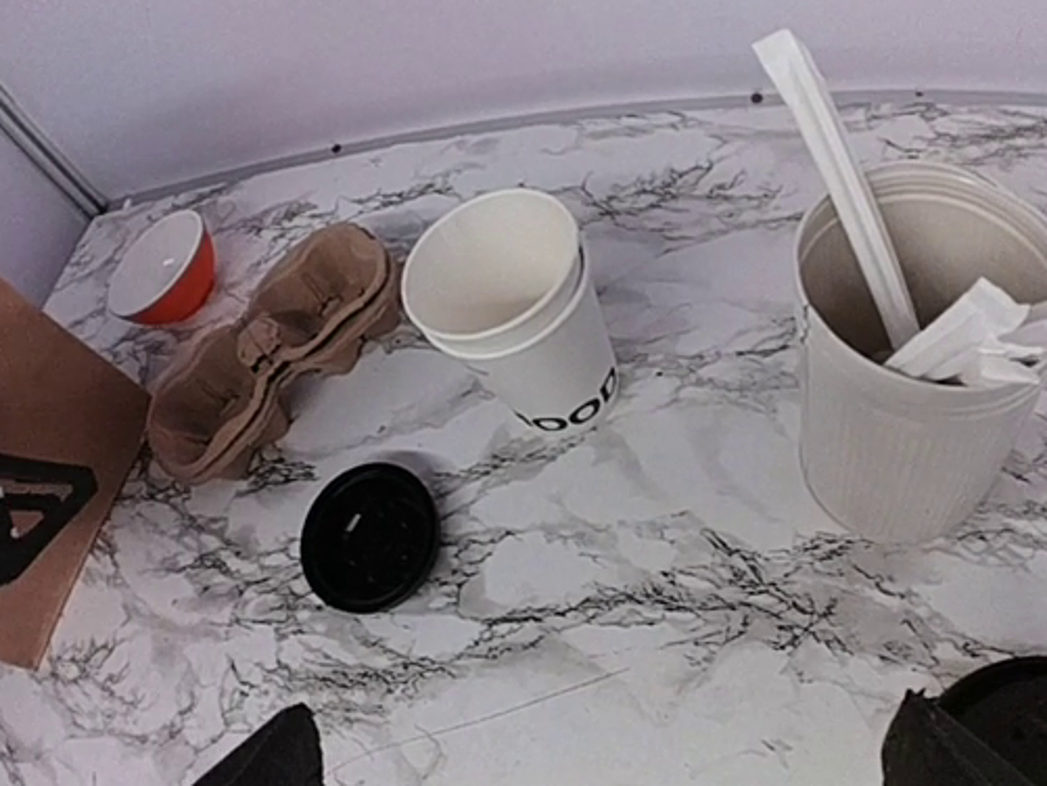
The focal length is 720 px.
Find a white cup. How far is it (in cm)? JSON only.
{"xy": [496, 281], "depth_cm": 35.5}
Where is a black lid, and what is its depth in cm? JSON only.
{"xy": [370, 529], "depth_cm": 41.2}
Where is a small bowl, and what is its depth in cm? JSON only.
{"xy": [161, 281], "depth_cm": 57.5}
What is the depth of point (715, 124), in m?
0.517
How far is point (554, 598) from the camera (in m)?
0.367
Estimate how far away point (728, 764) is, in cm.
30.2
